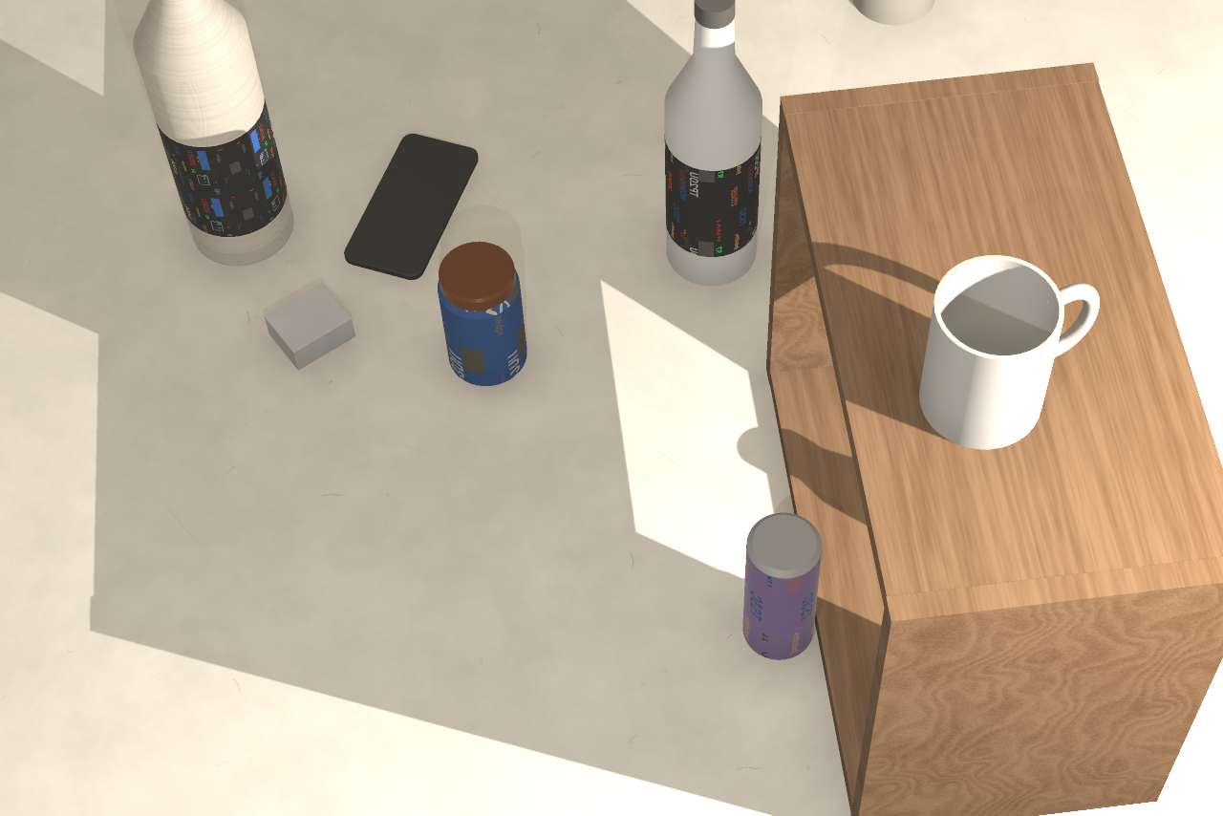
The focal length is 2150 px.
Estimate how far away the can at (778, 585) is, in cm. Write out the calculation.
True size ~ 5.1 cm
Edge pixels: (744, 584), (816, 588)
Size in the image = sqrt((816 - 744)**2 + (588 - 584)**2) = 72 px
Depth = focal length * true size / size in the image = 2150 * 5.1 / 72 = 152.3 cm
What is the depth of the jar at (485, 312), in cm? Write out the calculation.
True size ~ 6.3 cm
Edge pixels: (442, 319), (522, 308)
Size in the image = sqrt((522 - 442)**2 + (319 - 308)**2) = 81 px
Depth = focal length * true size / size in the image = 2150 * 6.3 / 81 = 167.2 cm
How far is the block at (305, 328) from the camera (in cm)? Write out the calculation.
True size ~ 6.0 cm
Edge pixels: (278, 345), (341, 307)
Size in the image = sqrt((341 - 278)**2 + (345 - 307)**2) = 74 px
Depth = focal length * true size / size in the image = 2150 * 6.0 / 74 = 174.3 cm
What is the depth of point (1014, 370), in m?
1.239
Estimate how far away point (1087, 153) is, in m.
1.435
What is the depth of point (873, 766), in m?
1.420
